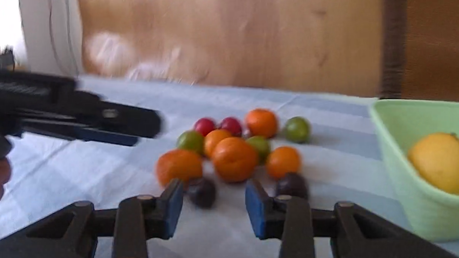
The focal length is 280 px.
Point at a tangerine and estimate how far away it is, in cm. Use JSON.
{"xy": [235, 158], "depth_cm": 23.7}
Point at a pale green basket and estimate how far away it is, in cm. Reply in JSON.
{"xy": [439, 216], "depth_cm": 12.2}
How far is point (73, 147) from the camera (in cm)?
33.8
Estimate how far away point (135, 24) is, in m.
0.634
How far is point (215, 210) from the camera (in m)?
0.218
